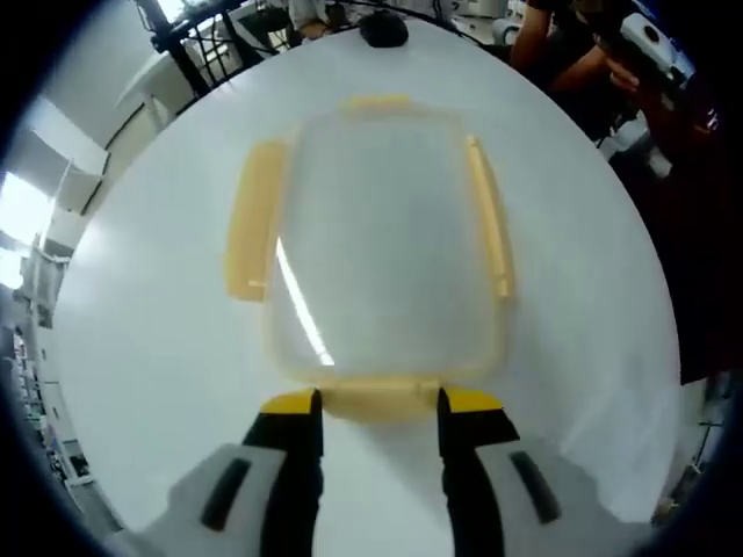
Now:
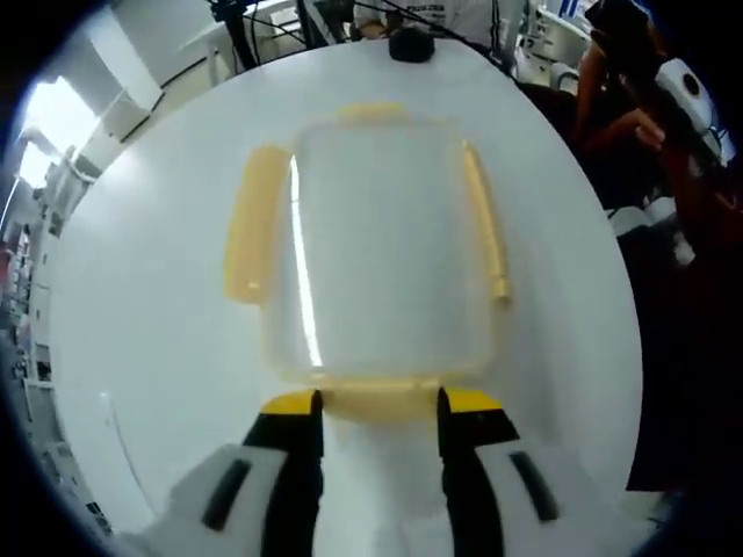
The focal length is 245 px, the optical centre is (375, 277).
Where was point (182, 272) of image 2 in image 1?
[237, 303]
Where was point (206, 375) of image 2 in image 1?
hidden
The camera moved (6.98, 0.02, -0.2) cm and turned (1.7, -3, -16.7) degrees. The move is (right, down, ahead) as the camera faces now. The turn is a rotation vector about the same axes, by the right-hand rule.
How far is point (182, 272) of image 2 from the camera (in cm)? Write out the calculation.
Match in image 1: (237, 303)
Lens distortion: too large to triangulate
Depth by eye: about 15.6 cm
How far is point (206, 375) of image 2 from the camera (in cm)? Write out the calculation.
Match in image 1: hidden, so can't triangulate
Depth by eye: about 13.5 cm
